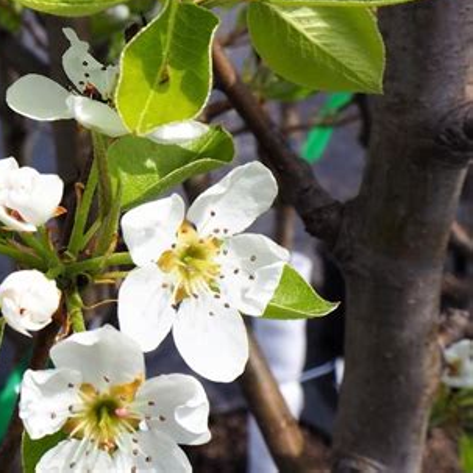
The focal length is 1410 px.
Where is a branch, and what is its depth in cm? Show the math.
Pixel: (281, 156)
Edge pixels: (213, 47), (334, 241)
Apparent span = √((334 − 213)² + (241 − 47)²) = 229 px
True span ≈ 5.5 cm
Distance from the camera = focal length × true span ÷ apparent span = 1410 × 5.5 ÷ 229 = 33.9 cm
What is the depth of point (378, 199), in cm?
32.0
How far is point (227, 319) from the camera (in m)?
0.251
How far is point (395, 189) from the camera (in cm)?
31.6
